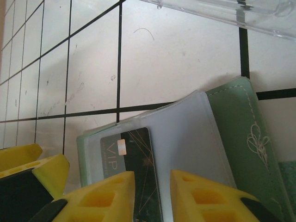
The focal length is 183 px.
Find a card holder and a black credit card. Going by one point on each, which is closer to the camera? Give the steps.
Card holder: pixel (235, 125), depth ≈ 9.3 cm
Black credit card: pixel (131, 162), depth ≈ 13.7 cm
Compare the depths: 9.3 < 13.7
Closer: card holder
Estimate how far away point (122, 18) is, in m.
0.163
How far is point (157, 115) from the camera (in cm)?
12.6
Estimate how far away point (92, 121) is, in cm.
18.2
